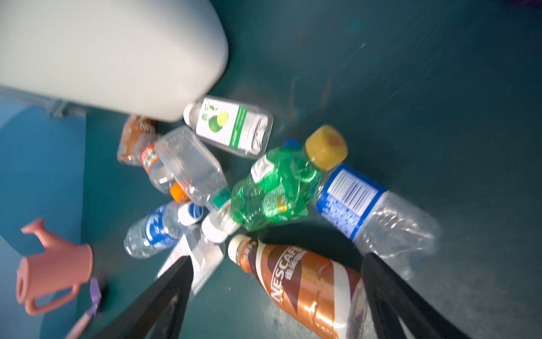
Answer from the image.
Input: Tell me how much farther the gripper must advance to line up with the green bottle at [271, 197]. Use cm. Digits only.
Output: 9.0
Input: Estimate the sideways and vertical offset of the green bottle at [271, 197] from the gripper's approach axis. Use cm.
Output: 0.1 to the right, 3.0 down
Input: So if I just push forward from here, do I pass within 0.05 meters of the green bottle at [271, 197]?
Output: Yes
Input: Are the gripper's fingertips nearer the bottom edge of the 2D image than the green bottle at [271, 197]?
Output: Yes
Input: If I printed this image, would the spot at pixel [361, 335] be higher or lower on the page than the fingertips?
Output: Lower
